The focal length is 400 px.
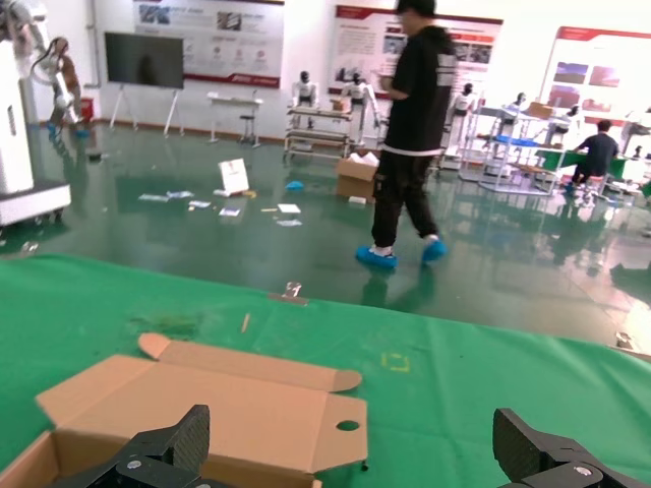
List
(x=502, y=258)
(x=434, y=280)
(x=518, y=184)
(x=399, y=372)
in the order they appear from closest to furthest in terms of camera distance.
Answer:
1. (x=399, y=372)
2. (x=434, y=280)
3. (x=502, y=258)
4. (x=518, y=184)

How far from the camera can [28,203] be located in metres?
2.59

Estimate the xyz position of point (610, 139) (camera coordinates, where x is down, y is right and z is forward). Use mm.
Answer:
(-1440, 3816, 5311)

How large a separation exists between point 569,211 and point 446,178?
1.85 meters

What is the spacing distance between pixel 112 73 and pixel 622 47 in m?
7.80

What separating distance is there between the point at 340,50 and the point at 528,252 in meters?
4.54

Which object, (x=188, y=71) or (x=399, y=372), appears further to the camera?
(x=188, y=71)

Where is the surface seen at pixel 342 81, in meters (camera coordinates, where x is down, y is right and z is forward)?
(-2.713, 0.240, 6.543)

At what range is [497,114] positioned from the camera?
19.575 feet

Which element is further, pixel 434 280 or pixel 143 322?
pixel 434 280

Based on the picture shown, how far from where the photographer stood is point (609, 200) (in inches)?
237.59

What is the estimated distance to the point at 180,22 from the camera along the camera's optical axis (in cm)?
626.3

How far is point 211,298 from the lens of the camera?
2.284 ft

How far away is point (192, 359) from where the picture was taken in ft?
1.75

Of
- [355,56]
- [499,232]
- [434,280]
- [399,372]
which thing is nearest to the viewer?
[399,372]

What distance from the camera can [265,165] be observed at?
5.65 metres

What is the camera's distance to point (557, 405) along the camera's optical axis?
1.730 ft

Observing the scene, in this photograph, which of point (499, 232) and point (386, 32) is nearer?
point (499, 232)

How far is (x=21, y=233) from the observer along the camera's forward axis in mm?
2697

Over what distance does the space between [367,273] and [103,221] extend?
6.833 ft

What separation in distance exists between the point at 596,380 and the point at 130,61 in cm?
743.0

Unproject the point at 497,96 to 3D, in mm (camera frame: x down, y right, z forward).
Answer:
(-2375, 2684, 6241)

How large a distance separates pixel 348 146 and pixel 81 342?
6081 mm
